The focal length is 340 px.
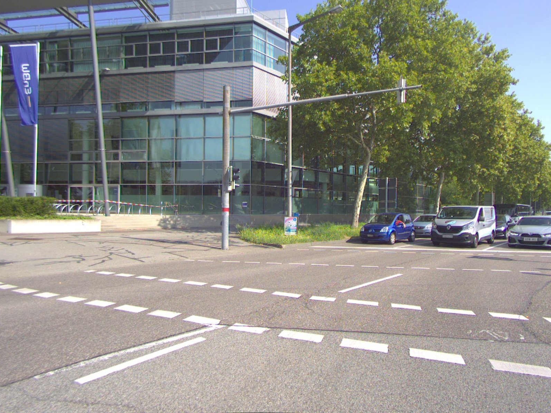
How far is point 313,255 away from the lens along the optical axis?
11.6 meters

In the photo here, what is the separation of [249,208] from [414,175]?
2138 centimetres

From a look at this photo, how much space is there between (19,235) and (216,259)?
33.1 feet

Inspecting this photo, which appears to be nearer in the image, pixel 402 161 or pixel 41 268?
pixel 41 268

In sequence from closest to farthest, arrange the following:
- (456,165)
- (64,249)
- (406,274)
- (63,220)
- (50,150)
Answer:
(406,274), (64,249), (63,220), (50,150), (456,165)

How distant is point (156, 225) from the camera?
22.5 m

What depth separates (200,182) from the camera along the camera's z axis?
2896cm

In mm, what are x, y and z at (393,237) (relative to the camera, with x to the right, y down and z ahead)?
(5993, 1509, 17534)

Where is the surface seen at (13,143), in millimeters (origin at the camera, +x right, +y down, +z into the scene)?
(-24666, -5744, 31038)

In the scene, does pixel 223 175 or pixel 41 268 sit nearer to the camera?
pixel 41 268

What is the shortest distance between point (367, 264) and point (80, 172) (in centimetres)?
3746

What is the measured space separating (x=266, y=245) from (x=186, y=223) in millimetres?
11458

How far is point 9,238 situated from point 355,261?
1326 centimetres

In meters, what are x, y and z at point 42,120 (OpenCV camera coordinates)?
(-21.61, -7.67, 30.60)

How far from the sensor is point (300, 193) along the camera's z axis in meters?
33.5

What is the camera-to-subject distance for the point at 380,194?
89.2 feet

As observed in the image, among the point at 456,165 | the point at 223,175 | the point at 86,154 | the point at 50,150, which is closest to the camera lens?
the point at 223,175

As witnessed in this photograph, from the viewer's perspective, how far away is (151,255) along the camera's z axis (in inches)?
427

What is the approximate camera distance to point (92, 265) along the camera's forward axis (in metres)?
8.91

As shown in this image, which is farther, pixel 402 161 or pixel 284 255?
pixel 402 161

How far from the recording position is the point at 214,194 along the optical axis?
5387cm

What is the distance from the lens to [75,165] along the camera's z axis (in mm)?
37112

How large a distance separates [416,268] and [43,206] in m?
18.6
